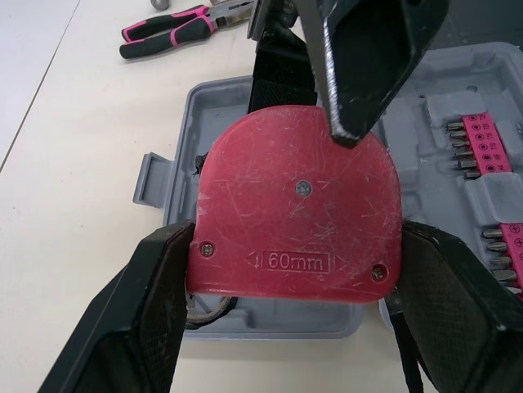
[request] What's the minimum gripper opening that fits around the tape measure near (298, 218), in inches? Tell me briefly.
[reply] Width-wise, the tape measure near (298, 218) comes in at 2.2 in.
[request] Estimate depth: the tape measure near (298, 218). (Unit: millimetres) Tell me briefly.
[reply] The tape measure near (298, 218) appears at a camera distance of 87 mm.
